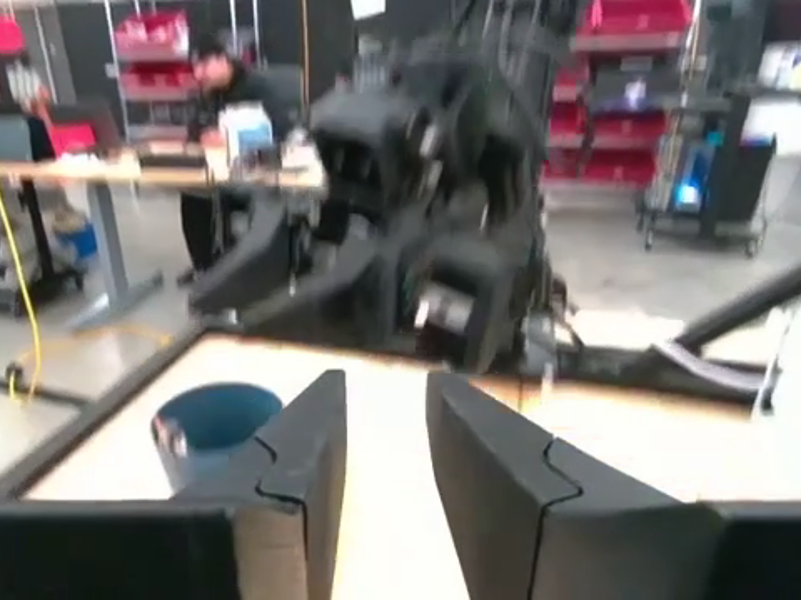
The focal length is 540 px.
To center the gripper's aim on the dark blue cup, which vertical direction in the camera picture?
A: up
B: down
B: down
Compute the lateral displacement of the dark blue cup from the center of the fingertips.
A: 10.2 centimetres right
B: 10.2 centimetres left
B: 10.2 centimetres left
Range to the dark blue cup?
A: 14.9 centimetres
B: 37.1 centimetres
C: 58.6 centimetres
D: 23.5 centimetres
B: 37.1 centimetres
